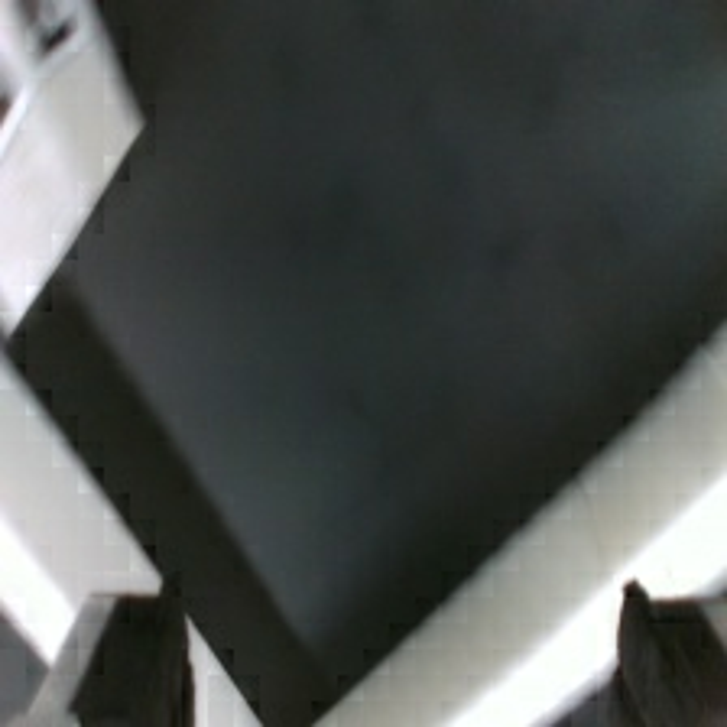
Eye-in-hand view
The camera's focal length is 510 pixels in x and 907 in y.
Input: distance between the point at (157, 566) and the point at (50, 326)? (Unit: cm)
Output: 6.8 cm
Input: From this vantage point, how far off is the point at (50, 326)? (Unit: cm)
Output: 18.2 cm
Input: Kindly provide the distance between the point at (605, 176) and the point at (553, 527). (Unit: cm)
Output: 7.6 cm
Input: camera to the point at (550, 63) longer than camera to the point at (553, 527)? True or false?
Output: false
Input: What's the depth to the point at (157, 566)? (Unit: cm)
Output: 21.2 cm
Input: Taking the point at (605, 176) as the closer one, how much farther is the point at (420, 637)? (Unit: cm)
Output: 5.1 cm
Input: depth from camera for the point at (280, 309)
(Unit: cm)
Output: 18.0 cm
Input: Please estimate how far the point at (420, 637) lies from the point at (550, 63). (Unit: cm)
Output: 13.6 cm
